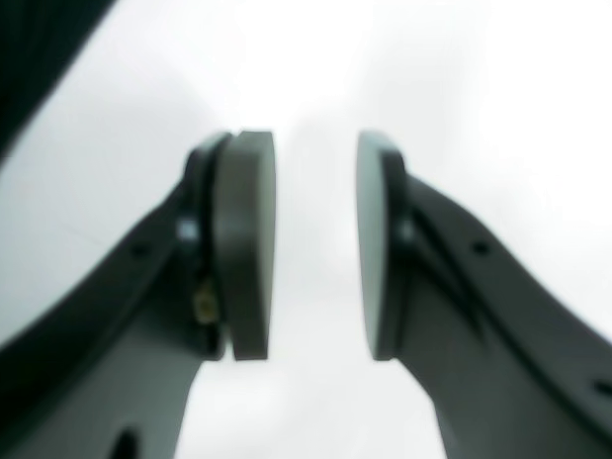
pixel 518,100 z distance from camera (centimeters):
19.4
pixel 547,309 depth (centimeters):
7.0
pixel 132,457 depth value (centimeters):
7.6
